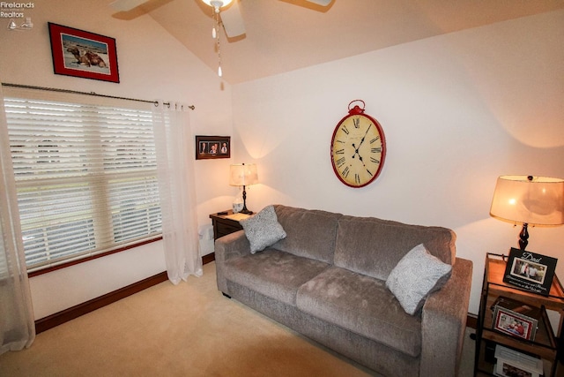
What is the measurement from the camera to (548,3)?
1.74 m

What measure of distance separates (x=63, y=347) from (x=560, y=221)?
3.60m

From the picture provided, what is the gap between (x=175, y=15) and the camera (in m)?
2.75

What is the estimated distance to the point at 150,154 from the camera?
9.93 feet

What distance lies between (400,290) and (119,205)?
2722mm

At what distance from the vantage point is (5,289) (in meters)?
2.11

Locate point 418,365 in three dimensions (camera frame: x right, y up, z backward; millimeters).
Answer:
(827, -1076, -1655)

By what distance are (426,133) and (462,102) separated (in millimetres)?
338

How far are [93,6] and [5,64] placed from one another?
2.98ft

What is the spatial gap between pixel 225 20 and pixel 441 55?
1712 mm

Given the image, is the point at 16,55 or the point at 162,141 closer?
the point at 16,55

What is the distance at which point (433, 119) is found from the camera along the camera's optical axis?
2.31 meters

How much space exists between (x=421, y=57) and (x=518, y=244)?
5.26 ft

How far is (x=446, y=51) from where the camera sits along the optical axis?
2.17m

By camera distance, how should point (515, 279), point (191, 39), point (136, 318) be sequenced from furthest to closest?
1. point (191, 39)
2. point (136, 318)
3. point (515, 279)

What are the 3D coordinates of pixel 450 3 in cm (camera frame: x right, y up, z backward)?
(117, 127, -189)

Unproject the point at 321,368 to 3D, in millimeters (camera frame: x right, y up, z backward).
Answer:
(275, -1260, -1910)

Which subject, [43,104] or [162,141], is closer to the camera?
[43,104]

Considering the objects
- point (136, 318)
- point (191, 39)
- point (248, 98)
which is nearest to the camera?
point (136, 318)

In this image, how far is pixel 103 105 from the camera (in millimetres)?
2604

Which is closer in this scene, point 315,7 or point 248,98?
point 315,7

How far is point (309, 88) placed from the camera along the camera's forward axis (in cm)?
303

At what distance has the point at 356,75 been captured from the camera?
2.67 meters
